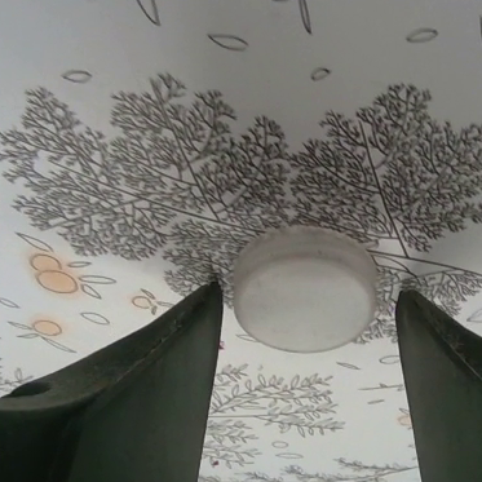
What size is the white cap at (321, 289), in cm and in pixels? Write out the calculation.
True size ~ 3.8 cm
Edge pixels: (234, 289), (375, 289)
Size in pixels = 375 - 234 = 141 px
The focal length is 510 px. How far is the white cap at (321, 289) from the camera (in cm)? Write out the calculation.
Depth = focal length * true size / size in pixels = 510 * 3.8 / 141 = 13.7 cm
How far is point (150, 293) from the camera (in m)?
0.151
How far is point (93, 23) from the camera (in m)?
0.098
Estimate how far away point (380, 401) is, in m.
0.192
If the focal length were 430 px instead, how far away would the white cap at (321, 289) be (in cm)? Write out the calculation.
Depth = focal length * true size / size in pixels = 430 * 3.8 / 141 = 11.6 cm
